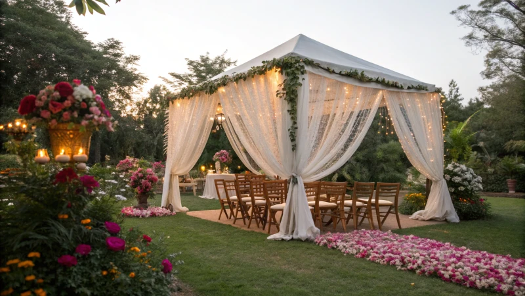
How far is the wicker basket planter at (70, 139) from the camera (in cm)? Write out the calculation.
Edge pixels: (48, 134), (92, 134)
True size ≈ 30.4 cm
Size in the image = 92 - 48 = 44 px
Focal length ≈ 370 px
Depth = focal length · true size / size in the image = 370 · 30.4 / 44 = 255.6 cm
